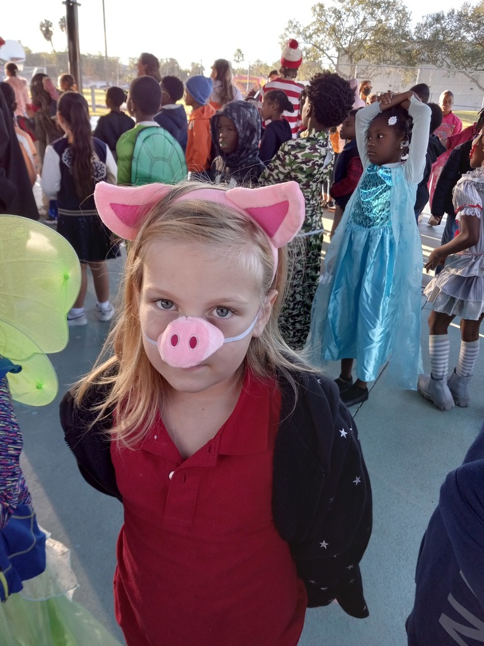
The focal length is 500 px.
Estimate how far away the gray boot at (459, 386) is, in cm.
245.3
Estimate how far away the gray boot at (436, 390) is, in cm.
240.8
